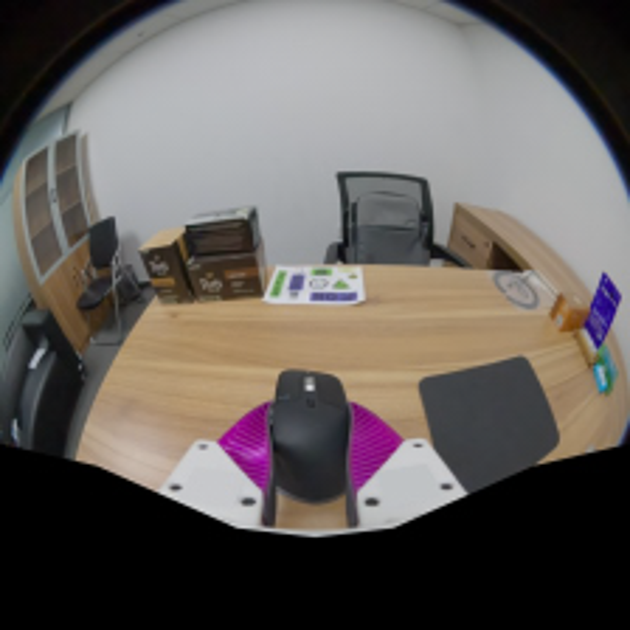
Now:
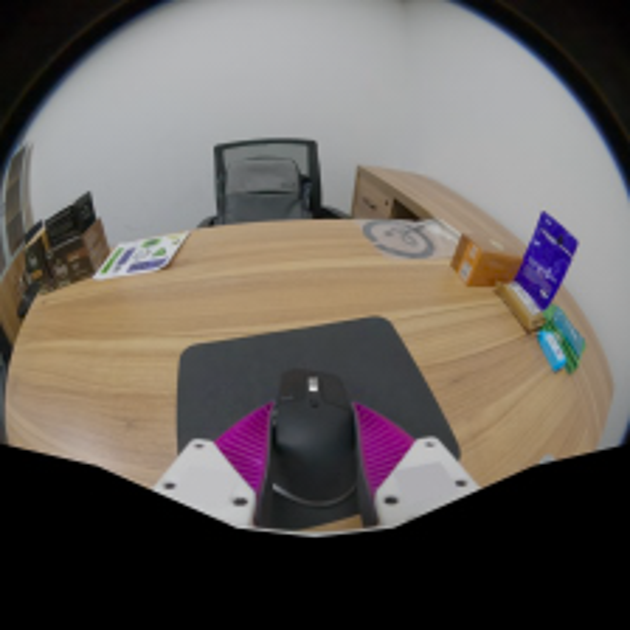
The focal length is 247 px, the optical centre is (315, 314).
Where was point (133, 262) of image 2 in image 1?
[313, 291]
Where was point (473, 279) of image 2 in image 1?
[563, 327]
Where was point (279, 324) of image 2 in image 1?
[474, 361]
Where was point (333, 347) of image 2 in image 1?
[505, 377]
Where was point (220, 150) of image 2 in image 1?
[343, 178]
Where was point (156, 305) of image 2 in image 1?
[371, 339]
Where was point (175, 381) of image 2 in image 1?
[420, 404]
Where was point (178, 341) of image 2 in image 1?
[410, 373]
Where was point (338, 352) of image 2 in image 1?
[509, 380]
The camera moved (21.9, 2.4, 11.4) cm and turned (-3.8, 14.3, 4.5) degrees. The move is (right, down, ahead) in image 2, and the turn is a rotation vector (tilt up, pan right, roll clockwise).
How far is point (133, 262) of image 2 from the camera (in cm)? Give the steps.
Same point in image 1: (313, 291)
Lens distortion: too large to triangulate
Depth ~ 36.9 cm
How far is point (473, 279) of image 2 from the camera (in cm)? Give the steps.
Same point in image 1: (563, 327)
Lens distortion: too large to triangulate
Depth ~ 37.8 cm
